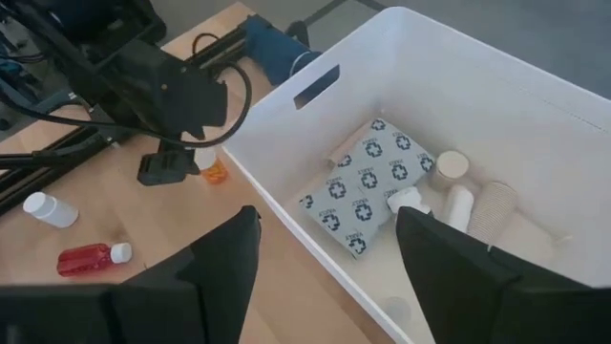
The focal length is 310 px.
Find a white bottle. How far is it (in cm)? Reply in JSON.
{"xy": [55, 213], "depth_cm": 51.2}
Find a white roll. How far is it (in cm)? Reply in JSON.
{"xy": [459, 202], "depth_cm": 42.9}
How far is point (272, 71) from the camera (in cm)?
62.1
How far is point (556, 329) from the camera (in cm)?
4.9
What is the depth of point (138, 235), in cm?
52.0
